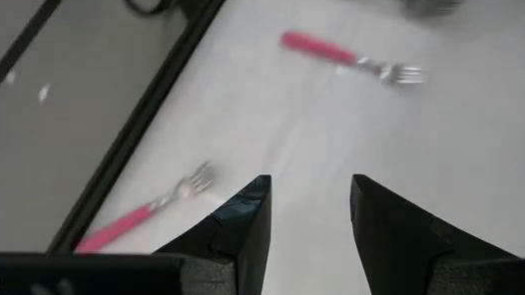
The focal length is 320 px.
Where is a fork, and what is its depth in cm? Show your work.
Location: (393, 73)
Endpoints: (282, 39), (423, 81)
Apparent size = sqrt((423 - 282)^2 + (81 - 39)^2) = 147 px
Actual size: about 18.8 cm
Distance from the camera = focal length * actual size / apparent size = 320 * 18.8 / 147 = 40.9 cm
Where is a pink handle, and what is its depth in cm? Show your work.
Location: (295, 40)
Endpoints: (281, 36), (357, 57)
Apparent size = sqrt((357 - 281)^2 + (57 - 36)^2) = 79 px
Actual size: about 10.1 cm
Distance from the camera = focal length * actual size / apparent size = 320 * 10.1 / 79 = 40.9 cm
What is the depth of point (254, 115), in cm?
40.4
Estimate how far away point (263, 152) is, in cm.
39.2
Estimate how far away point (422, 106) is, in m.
0.40
